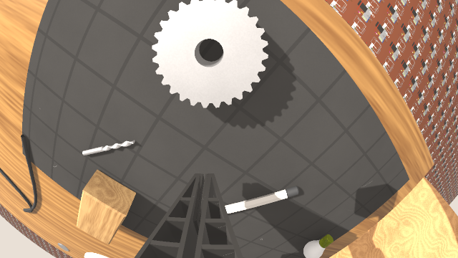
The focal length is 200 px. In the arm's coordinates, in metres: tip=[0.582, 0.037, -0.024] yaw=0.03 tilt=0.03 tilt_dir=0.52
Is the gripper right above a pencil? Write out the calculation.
Pencil: pixel (262, 200)
Spot straight below the gripper: (208, 158)
Offset right in the picture: about 0.039 m
Offset up in the picture: about -0.039 m
Picture right, in the arm's axes = (cos(yaw), sin(yaw)) = (cos(0.03), sin(0.03)) = (1.000, 0.030)
Picture up, in the arm's axes = (-sin(yaw), cos(yaw)) = (-0.030, 1.000)
Move = offset right * picture right + offset up * picture up = 0.039 * (1.000, 0.030) + (-0.039) * (-0.030, 1.000) = (0.040, -0.038) m
Target = tip + move = (0.582, 0.037) + (0.040, -0.038) = (0.622, -0.001) m
Distance to move = sqrt(0.040^2 + (-0.038)^2) = 0.055 m
Lined up (within 0.02 m)? 0.055 >= 0.02, so no
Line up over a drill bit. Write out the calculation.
Drill bit: pixel (106, 147)
Spot straight below the gripper: (208, 158)
Offset right in the picture: about -0.073 m
Offset up in the picture: about 0.010 m
Picture right, in the arm's axes = (cos(yaw), sin(yaw)) = (cos(0.03), sin(0.03)) = (1.000, 0.030)
Picture up, in the arm's axes = (-sin(yaw), cos(yaw)) = (-0.030, 1.000)
Move = offset right * picture right + offset up * picture up = -0.073 * (1.000, 0.030) + 0.010 * (-0.030, 1.000) = (-0.073, 0.008) m
Target = tip + move = (0.582, 0.037) + (-0.073, 0.008) = (0.509, 0.045) m
Distance to move = sqrt((-0.073)^2 + 0.008^2) = 0.073 m
Lined up before the move (within 0.02 m)? 0.073 >= 0.02, so no
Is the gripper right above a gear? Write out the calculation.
Gear: pixel (205, 75)
Spot straight below the gripper: (208, 158)
Offset right in the picture: about 0.005 m
Offset up in the picture: about 0.058 m
Picture right, in the arm's axes = (cos(yaw), sin(yaw)) = (cos(0.03), sin(0.03)) = (1.000, 0.030)
Picture up, in the arm's axes = (-sin(yaw), cos(yaw)) = (-0.030, 1.000)
Move = offset right * picture right + offset up * picture up = 0.005 * (1.000, 0.030) + 0.058 * (-0.030, 1.000) = (0.003, 0.058) m
Target = tip + move = (0.582, 0.037) + (0.003, 0.058) = (0.585, 0.095) m
Distance to move = sqrt(0.003^2 + 0.058^2) = 0.058 m
Lined up (within 0.02 m)? 0.058 >= 0.02, so no
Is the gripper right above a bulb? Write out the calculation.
Bulb: pixel (317, 246)
Spot straight below the gripper: (208, 158)
Offset right in the picture: about 0.105 m
Offset up in the picture: about -0.119 m
Picture right, in the arm's axes = (cos(yaw), sin(yaw)) = (cos(0.03), sin(0.03)) = (1.000, 0.030)
Picture up, in the arm's axes = (-sin(yaw), cos(yaw)) = (-0.030, 1.000)
Move = offset right * picture right + offset up * picture up = 0.105 * (1.000, 0.030) + (-0.119) * (-0.030, 1.000) = (0.109, -0.116) m
Target = tip + move = (0.582, 0.037) + (0.109, -0.116) = (0.691, -0.079) m
Distance to move = sqrt(0.109^2 + (-0.116)^2) = 0.159 m
Lined up (within 0.02 m)? 0.159 >= 0.02, so no
